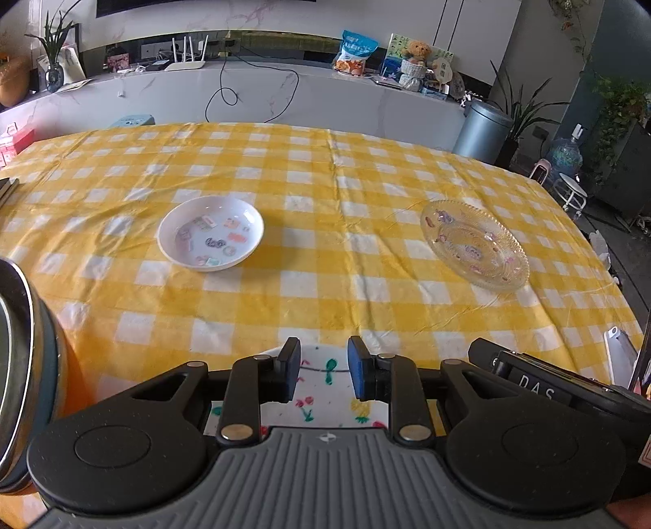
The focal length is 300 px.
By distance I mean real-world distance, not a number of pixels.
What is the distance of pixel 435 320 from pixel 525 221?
0.314 meters

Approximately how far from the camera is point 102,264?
223 millimetres

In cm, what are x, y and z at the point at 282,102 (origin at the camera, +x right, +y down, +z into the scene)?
(-21.7, -82.5, 130.9)

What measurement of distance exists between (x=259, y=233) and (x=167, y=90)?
1.427m

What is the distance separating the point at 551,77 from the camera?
1.353 meters

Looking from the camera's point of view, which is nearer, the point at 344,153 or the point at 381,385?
the point at 381,385

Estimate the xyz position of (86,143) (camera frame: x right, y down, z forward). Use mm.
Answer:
(-410, -219, 363)

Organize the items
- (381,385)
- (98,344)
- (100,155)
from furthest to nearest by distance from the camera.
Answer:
(100,155)
(98,344)
(381,385)

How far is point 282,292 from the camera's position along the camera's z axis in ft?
0.794

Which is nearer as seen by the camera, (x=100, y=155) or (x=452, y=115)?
(x=100, y=155)

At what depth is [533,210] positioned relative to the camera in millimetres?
456

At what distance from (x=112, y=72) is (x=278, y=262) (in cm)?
184.4

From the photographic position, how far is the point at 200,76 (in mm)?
1136

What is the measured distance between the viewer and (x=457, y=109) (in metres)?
1.384

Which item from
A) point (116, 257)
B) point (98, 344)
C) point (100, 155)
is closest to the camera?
point (98, 344)

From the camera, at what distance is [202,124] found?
0.439 m

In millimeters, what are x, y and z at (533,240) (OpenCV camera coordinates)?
(316, -48, 385)

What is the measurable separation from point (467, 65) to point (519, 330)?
183.8 centimetres

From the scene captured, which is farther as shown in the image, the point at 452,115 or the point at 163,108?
the point at 452,115

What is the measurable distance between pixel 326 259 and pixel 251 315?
0.089m

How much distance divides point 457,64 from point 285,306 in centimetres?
188.7

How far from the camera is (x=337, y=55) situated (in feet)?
4.423

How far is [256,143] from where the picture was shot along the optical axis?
41.1 centimetres
